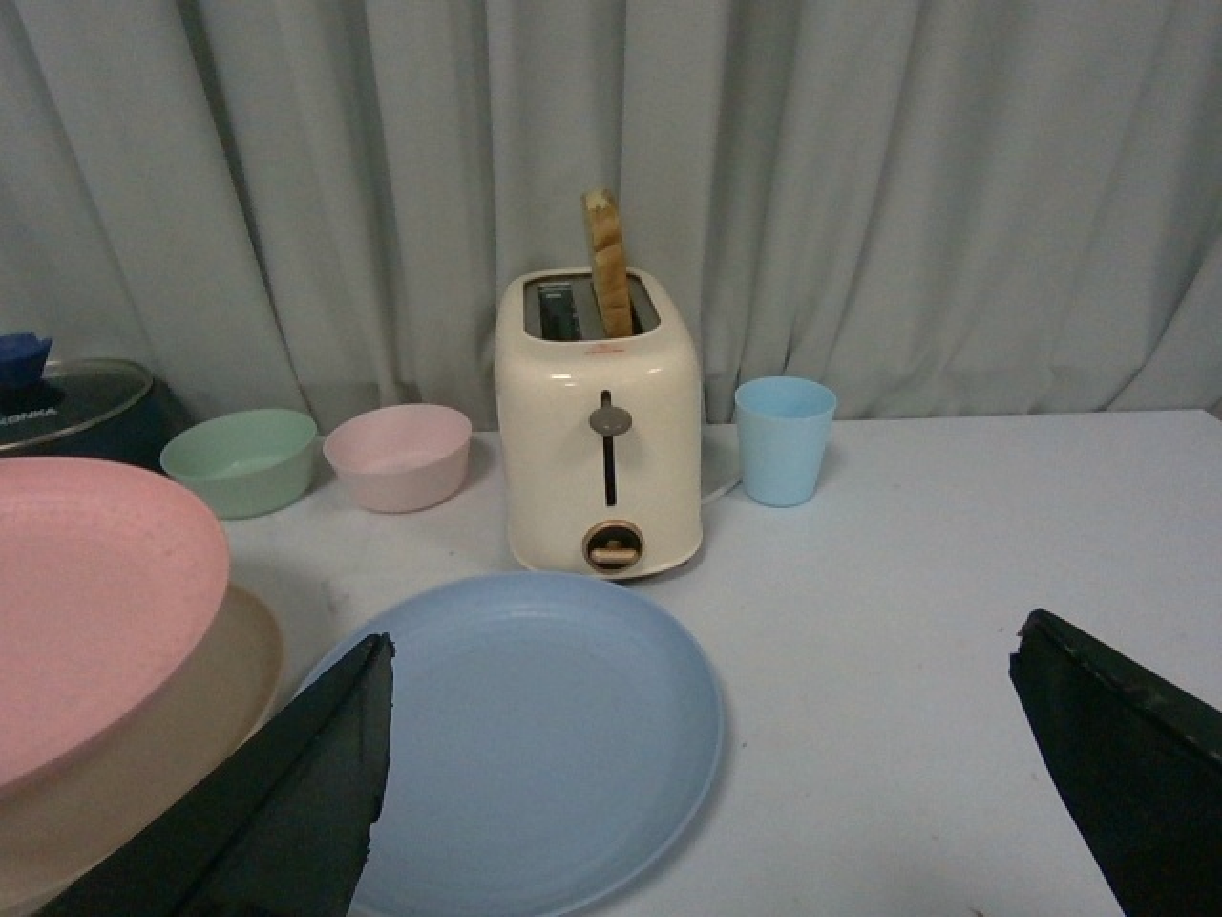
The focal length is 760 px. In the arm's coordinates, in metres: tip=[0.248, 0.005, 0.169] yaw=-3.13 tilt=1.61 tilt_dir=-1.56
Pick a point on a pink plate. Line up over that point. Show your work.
Pink plate: pixel (111, 553)
Where the gripper would land: below the picture
Error right in the picture: about -0.281 m
Error up in the picture: about 0.258 m
Picture right, in the arm's axes = (cos(yaw), sin(yaw)) = (cos(-3.13), sin(-3.13)) = (-1.000, -0.012)
Picture up, in the arm's axes = (-sin(yaw), cos(yaw)) = (0.012, -1.000)
Move = error right * picture right + error up * picture up = -0.281 * (-1.000, -0.012) + 0.258 * (0.012, -1.000) = (0.284, -0.255) m
Goal = tip + move = (0.248, 0.005) + (0.284, -0.255) = (0.532, -0.250) m
Length of the move = sqrt(0.284^2 + (-0.255)^2) = 0.382 m
Lined up already (within 0.02 m)? 0.382 >= 0.02, so no
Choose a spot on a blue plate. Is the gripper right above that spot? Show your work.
Blue plate: pixel (558, 725)
Where the gripper would land: below the picture
Error right in the picture: about -0.044 m
Error up in the picture: about 0.221 m
Picture right, in the arm's axes = (cos(yaw), sin(yaw)) = (cos(-3.13), sin(-3.13)) = (-1.000, -0.012)
Picture up, in the arm's axes = (-sin(yaw), cos(yaw)) = (0.012, -1.000)
Move = error right * picture right + error up * picture up = -0.044 * (-1.000, -0.012) + 0.221 * (0.012, -1.000) = (0.047, -0.220) m
Goal = tip + move = (0.248, 0.005) + (0.047, -0.220) = (0.295, -0.215) m
Length of the move = sqrt(0.047^2 + (-0.220)^2) = 0.225 m
Lined up (within 0.02 m)? 0.225 >= 0.02, so no
